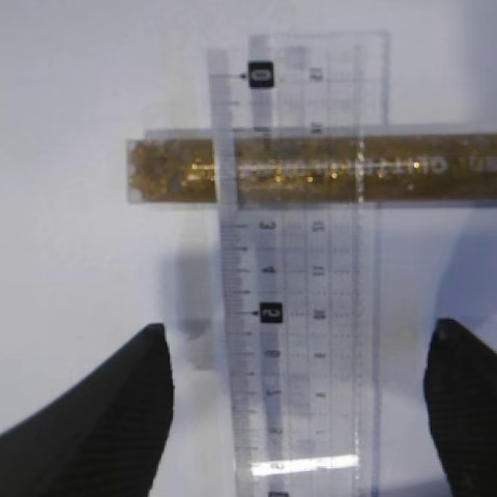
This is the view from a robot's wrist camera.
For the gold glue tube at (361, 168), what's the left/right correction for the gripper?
Best guess: 1.4 cm to the right.
